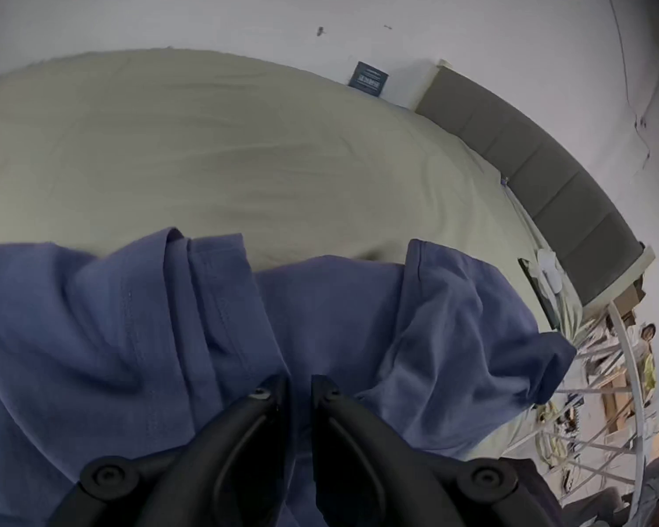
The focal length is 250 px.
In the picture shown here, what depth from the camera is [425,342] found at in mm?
128

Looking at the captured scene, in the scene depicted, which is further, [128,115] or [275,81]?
[275,81]

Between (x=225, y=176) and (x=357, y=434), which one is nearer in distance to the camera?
(x=357, y=434)

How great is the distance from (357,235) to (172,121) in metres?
0.238

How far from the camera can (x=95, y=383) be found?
0.229ft

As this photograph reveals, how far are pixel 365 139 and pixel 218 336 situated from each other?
408 millimetres

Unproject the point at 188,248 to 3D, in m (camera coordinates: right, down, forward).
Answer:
(-0.057, -0.006, 0.091)

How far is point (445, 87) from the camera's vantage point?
897 millimetres

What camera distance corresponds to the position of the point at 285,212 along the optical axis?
7.71 inches

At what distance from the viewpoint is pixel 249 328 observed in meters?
0.097

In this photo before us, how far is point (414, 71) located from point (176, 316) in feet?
4.668

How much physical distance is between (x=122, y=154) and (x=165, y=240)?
15.9cm

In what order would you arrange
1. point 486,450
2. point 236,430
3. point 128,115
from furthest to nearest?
point 128,115
point 486,450
point 236,430

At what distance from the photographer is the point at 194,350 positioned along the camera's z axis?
85 millimetres

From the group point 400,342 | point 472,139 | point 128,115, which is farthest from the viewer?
point 472,139

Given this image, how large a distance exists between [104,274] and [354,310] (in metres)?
0.124

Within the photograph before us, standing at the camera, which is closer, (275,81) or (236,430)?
(236,430)

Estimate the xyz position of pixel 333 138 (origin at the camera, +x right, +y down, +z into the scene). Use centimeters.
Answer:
(1.0, -18.2, 33.7)

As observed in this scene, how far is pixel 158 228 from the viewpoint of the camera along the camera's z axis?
0.136m

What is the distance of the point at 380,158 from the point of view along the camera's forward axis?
14.53 inches

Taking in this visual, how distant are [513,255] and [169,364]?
57.2 cm

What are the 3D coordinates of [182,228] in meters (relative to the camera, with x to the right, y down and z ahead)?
(-0.096, -0.024, 0.145)

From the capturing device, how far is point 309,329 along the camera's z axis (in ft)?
0.394
